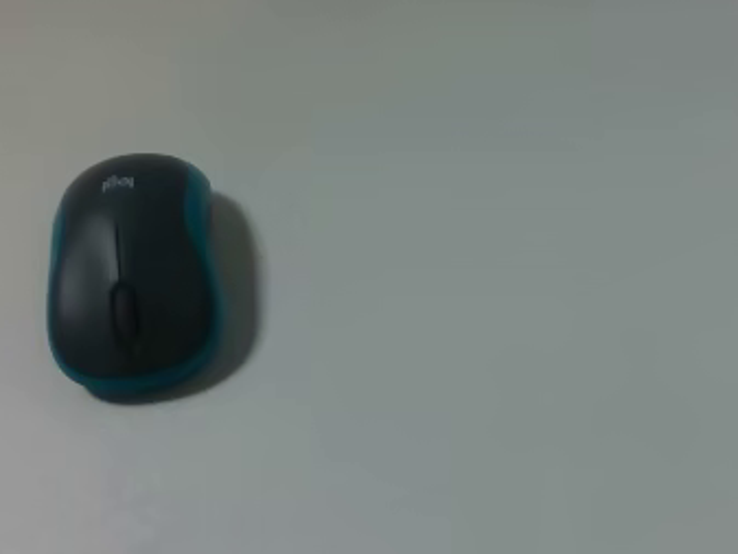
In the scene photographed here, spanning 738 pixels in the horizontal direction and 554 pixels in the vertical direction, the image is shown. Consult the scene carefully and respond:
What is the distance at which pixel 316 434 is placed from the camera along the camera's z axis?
0.430 metres

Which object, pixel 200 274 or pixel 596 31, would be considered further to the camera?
pixel 596 31

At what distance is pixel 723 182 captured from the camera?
472 mm

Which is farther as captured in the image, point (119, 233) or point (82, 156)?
point (82, 156)

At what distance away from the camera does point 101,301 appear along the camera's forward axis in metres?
0.438

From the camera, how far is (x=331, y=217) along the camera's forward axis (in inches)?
19.35

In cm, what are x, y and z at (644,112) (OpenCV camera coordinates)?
(10.6, -6.3, 50.1)

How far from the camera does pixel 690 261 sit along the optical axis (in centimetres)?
45.1

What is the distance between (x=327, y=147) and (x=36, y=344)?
13.2cm

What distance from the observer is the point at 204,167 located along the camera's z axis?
0.519m

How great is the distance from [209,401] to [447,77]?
6.78 inches

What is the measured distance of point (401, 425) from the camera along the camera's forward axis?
0.427 m

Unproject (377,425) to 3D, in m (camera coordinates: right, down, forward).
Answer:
(0.003, 0.048, 0.428)

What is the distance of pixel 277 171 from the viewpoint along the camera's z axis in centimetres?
51.2

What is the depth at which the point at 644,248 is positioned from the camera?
1.504 feet

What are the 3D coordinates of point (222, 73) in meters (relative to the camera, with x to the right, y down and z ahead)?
(-0.061, -0.084, 0.554)

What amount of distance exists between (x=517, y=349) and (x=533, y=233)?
0.171 ft

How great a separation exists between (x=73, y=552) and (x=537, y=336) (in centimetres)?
16.4

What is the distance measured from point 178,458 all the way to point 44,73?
0.701 ft

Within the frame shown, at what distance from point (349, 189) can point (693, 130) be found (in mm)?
131

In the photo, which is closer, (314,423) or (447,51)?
(314,423)
